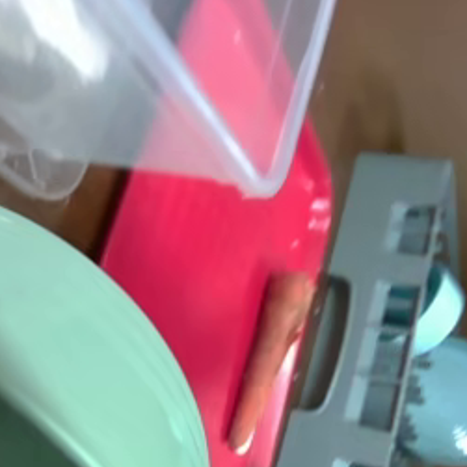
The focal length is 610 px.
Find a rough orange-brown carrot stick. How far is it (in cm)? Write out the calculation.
Position in the image: (293, 287)
Edges: (249, 447), (294, 275)
Size in the image = √((294 - 249)² + (447 - 275)²) = 178 px
True size ≈ 14.2 cm
Distance from the camera = focal length · true size / size in the image = 610 · 14.2 / 178 = 48.7 cm
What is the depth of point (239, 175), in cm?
19.5
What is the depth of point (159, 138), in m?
0.19
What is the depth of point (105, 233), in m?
0.30
